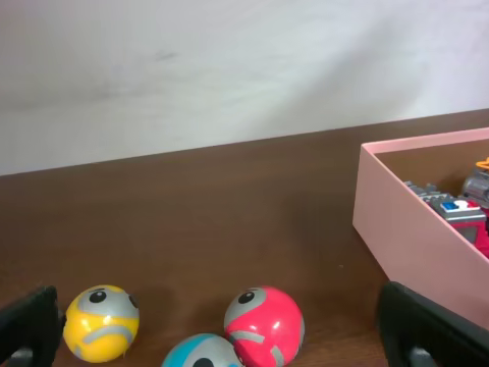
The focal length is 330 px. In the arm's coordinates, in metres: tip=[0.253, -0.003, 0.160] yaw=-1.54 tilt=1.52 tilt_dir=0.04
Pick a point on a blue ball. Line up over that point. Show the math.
Blue ball: pixel (204, 351)
Where the gripper would land: below the picture
Offset right in the picture ≈ -0.023 m
Offset up in the picture ≈ 0.061 m
Picture right, in the arm's axes = (cos(yaw), sin(yaw)) = (cos(-1.54), sin(-1.54)) = (0.031, -1.000)
Picture up, in the arm's axes = (-sin(yaw), cos(yaw)) = (1.000, 0.031)
Move = offset right · picture right + offset up · picture up = -0.023 · (0.031, -1.000) + 0.061 · (1.000, 0.031) = (0.060, 0.025) m
Target = tip + move = (0.253, -0.003) + (0.060, 0.025) = (0.313, 0.022) m
Length of the move = √(0.060² + 0.025²) = 0.065 m
Already lined up (within 0.02 m)? 0.065 ≥ 0.02, so no
